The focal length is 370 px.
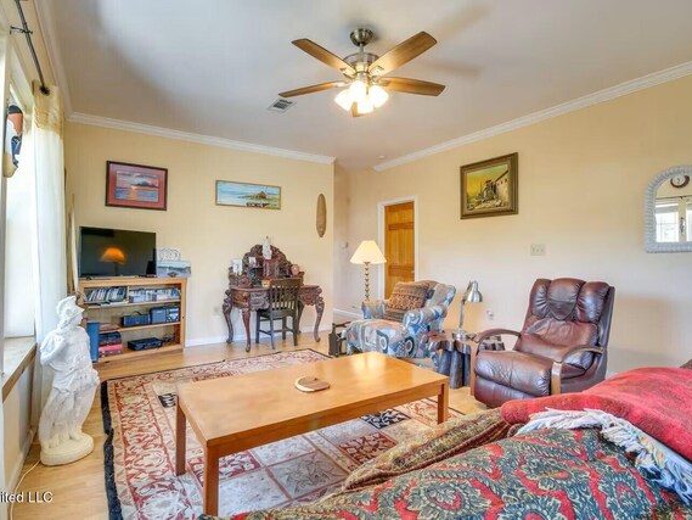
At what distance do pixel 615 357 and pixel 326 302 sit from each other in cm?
359

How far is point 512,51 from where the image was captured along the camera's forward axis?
2.74 metres

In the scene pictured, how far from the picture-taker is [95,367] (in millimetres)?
3547

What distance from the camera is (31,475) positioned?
184 centimetres

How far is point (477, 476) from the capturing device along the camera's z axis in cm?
58

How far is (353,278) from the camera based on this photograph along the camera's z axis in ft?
22.6

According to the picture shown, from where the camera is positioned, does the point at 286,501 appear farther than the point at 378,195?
No

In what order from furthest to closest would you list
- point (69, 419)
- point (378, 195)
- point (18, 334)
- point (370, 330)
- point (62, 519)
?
point (378, 195) → point (370, 330) → point (18, 334) → point (69, 419) → point (62, 519)

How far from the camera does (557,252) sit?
153 inches

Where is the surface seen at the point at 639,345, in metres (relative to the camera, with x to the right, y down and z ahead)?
(2.62, 0.76, 3.34)

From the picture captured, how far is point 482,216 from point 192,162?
370 cm

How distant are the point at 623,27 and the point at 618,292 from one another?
87.1 inches

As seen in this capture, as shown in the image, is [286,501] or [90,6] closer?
[286,501]

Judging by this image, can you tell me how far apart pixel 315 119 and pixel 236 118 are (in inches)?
34.2

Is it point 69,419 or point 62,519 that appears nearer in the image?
point 62,519

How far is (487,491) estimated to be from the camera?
55 cm

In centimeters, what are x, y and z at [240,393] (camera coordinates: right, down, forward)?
(-55, 70, 189)

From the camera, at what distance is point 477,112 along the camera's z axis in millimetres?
3898

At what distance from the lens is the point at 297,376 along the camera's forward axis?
2.17m

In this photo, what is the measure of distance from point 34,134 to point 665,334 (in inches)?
198

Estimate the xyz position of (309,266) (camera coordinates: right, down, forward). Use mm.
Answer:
(-559, 92, 5538)

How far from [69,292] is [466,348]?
11.0 feet

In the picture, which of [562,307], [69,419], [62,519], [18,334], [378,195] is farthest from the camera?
[378,195]
